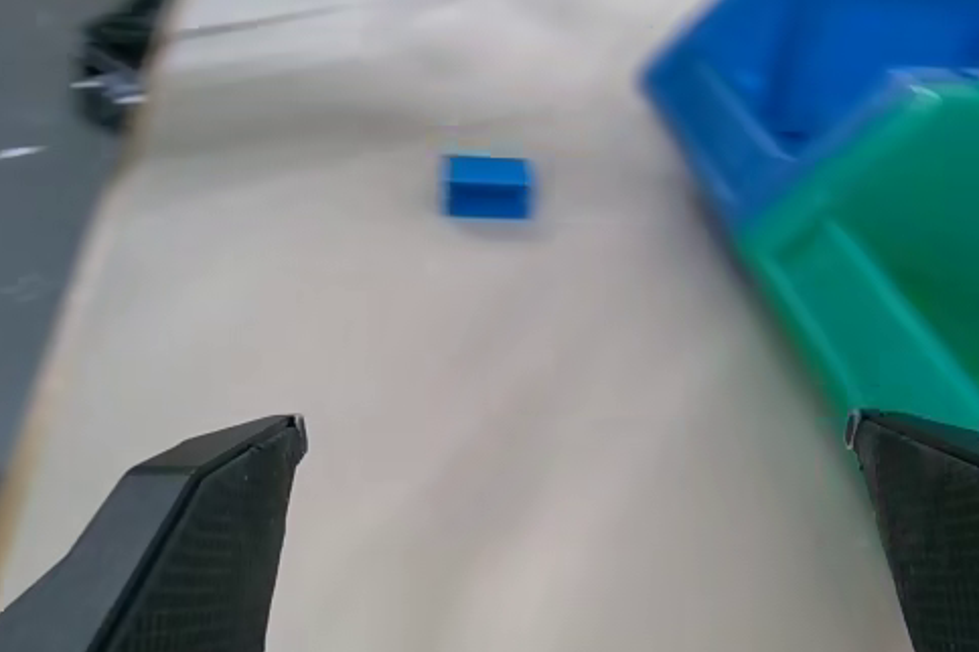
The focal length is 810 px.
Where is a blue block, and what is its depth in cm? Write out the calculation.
Pixel: (485, 187)
Edges: (442, 188), (532, 188)
Size in the image = 532 - 442 = 90 px
True size ≈ 3.1 cm
Depth = focal length × true size / size in the image = 810 × 3.1 / 90 = 27.9 cm
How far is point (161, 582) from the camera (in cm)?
6.3
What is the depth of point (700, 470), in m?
0.206
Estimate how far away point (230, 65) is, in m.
0.358
